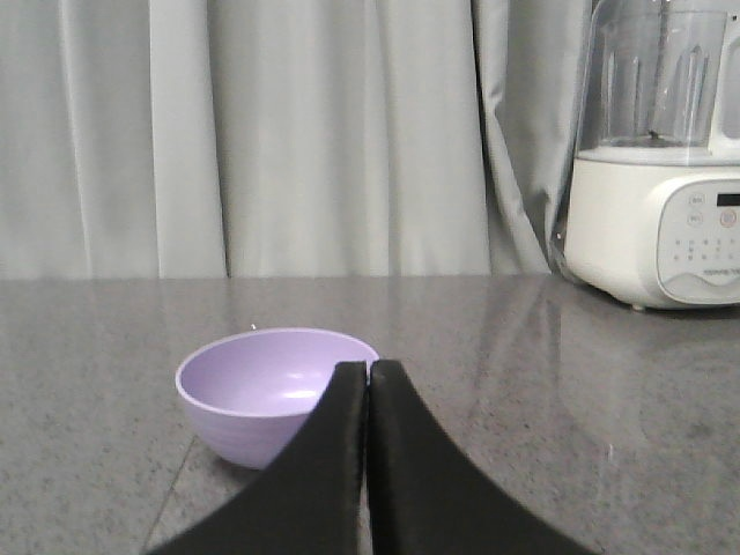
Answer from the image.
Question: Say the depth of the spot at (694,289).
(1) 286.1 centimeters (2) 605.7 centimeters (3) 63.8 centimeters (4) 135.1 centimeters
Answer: (3) 63.8 centimeters

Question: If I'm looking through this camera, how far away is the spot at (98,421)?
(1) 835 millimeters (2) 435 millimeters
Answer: (2) 435 millimeters

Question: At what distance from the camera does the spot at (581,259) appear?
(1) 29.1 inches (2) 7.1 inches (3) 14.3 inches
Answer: (1) 29.1 inches

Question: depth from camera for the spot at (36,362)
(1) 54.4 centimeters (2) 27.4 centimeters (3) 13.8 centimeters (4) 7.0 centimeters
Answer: (1) 54.4 centimeters

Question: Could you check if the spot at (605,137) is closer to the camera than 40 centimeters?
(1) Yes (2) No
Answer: (2) No

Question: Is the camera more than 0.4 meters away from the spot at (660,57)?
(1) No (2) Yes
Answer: (2) Yes

